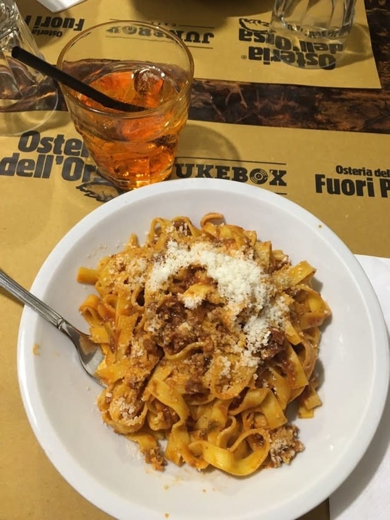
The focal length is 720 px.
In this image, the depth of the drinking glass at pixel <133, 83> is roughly 48.1 cm.
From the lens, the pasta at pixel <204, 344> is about 38.5 cm away.
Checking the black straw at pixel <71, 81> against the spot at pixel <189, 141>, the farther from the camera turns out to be the spot at pixel <189, 141>.
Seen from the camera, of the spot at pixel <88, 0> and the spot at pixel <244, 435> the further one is the spot at pixel <88, 0>.
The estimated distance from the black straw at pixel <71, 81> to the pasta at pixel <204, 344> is 17.6 cm.
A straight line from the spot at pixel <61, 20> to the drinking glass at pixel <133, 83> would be 14.4 cm long.
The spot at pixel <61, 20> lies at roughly 58.3 cm from the camera.
